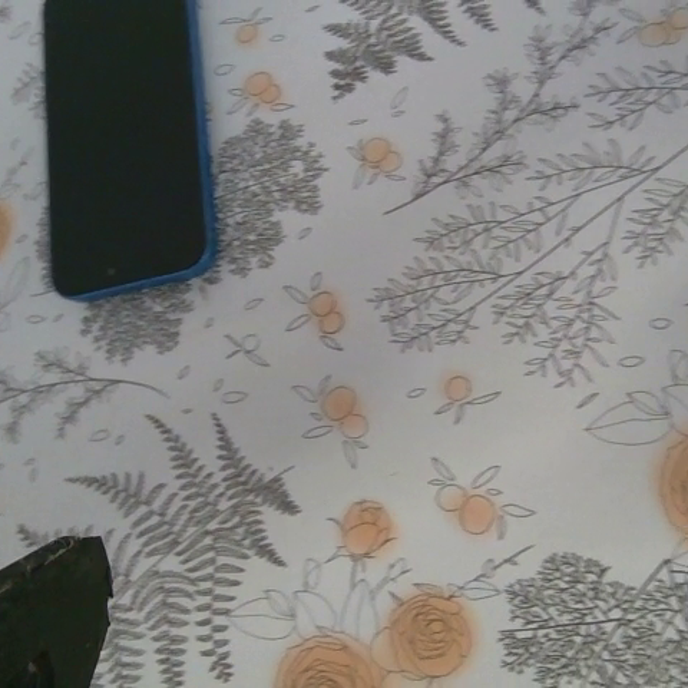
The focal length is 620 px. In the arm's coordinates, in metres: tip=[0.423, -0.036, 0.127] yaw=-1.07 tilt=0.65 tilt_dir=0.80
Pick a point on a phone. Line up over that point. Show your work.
Phone: at (129, 179)
Where the gripper would land: (473, 505)
Error right in the picture ~ -0.132 m
Error up in the picture ~ 0.126 m
Picture right, in the arm's axes = (cos(yaw), sin(yaw)) = (cos(-1.07), sin(-1.07)) = (0.480, -0.877)
Picture up, in the arm's axes = (-sin(yaw), cos(yaw)) = (0.877, 0.480)
Move = error right * picture right + error up * picture up = -0.132 * (0.480, -0.877) + 0.126 * (0.877, 0.480) = (0.047, 0.176) m
New position = tip + move = (0.423, -0.036) + (0.047, 0.176) = (0.470, 0.140) m
Length of the move = sqrt(0.047**2 + 0.176**2) = 0.182 m
Lined up before moving (within 0.02 m)? 0.182 >= 0.02, so no
